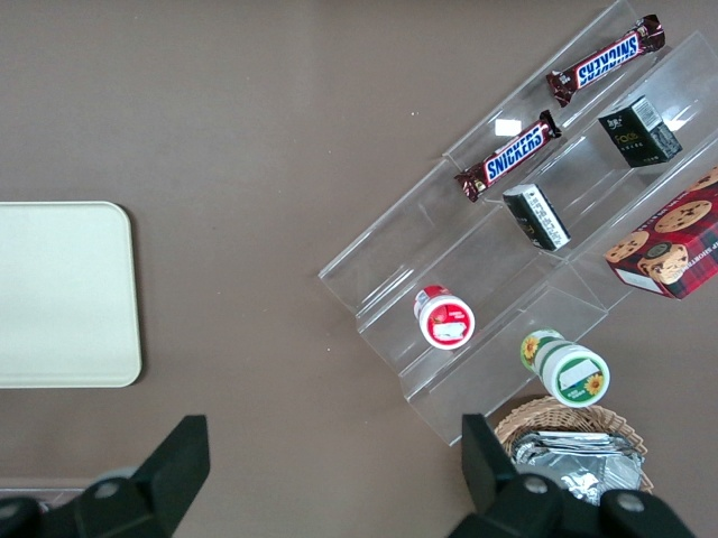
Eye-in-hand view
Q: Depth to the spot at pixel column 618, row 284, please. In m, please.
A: 0.504 m
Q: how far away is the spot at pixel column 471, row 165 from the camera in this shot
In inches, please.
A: 22.7 in
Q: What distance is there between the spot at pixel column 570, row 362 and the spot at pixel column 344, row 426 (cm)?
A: 36.8 cm
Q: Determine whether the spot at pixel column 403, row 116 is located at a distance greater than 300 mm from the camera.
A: yes
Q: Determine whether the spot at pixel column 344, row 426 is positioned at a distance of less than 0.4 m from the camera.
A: no
